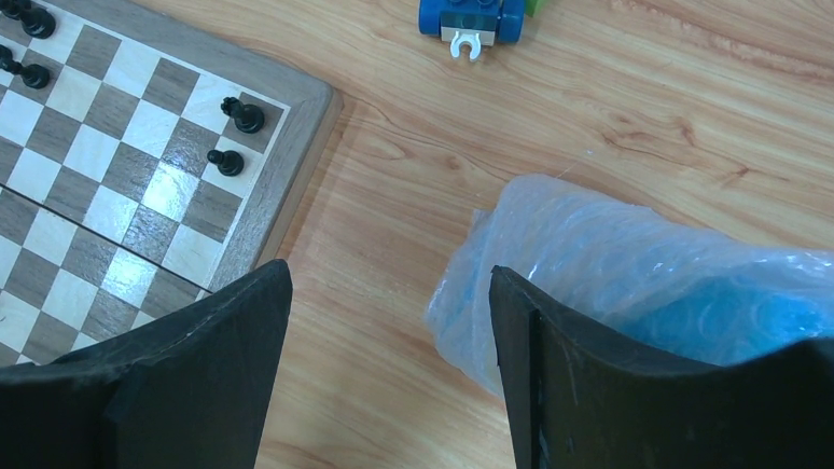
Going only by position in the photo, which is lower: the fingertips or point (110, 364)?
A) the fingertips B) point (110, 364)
B)
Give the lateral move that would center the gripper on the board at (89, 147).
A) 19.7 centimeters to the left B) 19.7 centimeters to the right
A)
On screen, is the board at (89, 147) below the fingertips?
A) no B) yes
A)
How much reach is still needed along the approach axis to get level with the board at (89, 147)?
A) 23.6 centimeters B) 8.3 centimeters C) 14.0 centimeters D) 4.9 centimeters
C)
